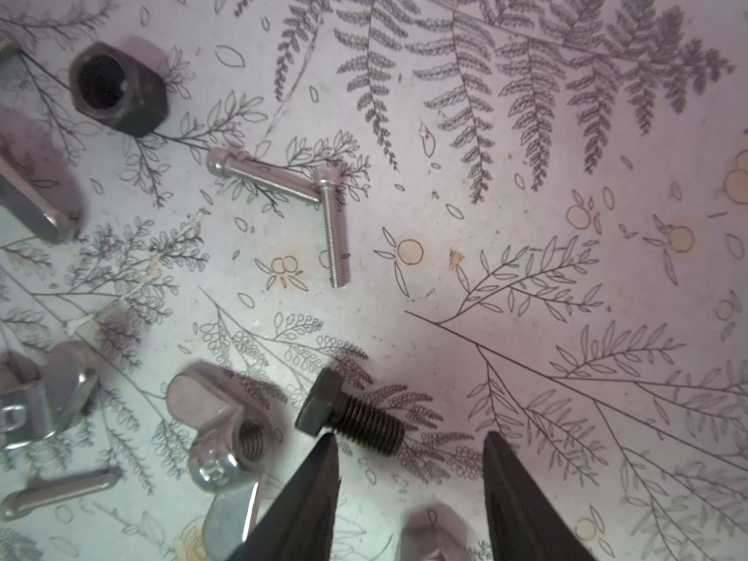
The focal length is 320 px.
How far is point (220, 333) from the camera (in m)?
0.109
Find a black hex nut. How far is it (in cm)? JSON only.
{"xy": [118, 90], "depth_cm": 10.2}
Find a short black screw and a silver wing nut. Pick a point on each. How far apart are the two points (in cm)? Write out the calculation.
Short black screw: pixel (351, 415), depth ≈ 9.7 cm
Silver wing nut: pixel (225, 437), depth ≈ 9.4 cm
Offset in the image plane ≈ 3.8 cm
Depth offset = 9.7 − 9.4 = 0.3 cm
Distance = √(offset in the image plane² + depth offset²) = √(3.8² + 0.3²) = 3.8 cm
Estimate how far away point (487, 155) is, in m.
0.104
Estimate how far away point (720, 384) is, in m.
0.107
